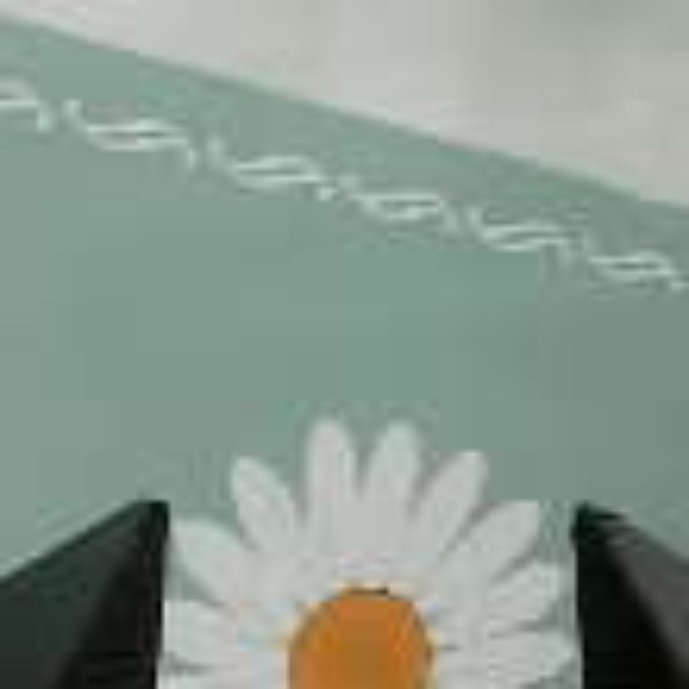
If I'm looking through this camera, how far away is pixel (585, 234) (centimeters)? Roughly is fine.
39 centimeters
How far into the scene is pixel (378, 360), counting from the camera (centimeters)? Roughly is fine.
37 centimeters
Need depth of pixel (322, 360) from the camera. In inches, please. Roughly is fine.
14 inches
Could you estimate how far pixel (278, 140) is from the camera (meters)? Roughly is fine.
0.36 meters
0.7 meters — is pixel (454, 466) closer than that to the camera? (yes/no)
Yes
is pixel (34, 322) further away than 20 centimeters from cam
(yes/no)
Yes
